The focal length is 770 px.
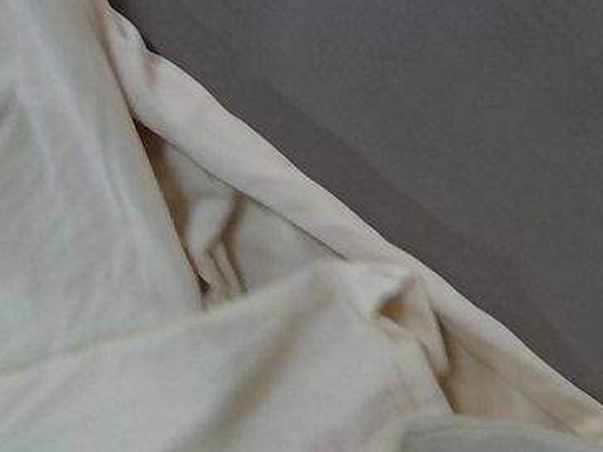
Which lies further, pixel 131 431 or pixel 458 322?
pixel 131 431

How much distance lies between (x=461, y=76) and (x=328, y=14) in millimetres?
53

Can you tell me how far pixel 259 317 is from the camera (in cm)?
29.4

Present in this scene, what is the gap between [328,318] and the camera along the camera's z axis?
0.29 metres

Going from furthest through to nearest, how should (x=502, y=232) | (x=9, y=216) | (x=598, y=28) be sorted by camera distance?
(x=9, y=216), (x=502, y=232), (x=598, y=28)

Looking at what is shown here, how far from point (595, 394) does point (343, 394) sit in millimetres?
91

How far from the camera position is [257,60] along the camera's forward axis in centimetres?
28.3

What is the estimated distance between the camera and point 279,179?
0.940 ft

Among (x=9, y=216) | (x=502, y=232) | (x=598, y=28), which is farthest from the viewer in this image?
(x=9, y=216)

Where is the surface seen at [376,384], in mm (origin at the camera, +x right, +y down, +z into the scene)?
(28, 58, 288)

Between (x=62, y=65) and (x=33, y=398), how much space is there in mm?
138

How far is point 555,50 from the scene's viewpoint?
25.9 cm

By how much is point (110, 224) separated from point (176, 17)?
3.28 inches

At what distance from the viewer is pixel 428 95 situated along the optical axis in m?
0.27

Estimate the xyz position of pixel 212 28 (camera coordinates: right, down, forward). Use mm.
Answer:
(-33, -74, 284)

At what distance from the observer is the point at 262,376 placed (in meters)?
0.30

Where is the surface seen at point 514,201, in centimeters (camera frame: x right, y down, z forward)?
(7.6, -0.9, 27.3)

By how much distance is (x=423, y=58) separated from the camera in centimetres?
27.0

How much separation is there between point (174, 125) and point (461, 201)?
10.9 cm

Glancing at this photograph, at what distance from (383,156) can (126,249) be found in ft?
0.35

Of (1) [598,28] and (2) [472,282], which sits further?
(2) [472,282]

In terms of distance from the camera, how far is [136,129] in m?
0.29

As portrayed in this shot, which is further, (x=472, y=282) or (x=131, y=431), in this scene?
(x=131, y=431)
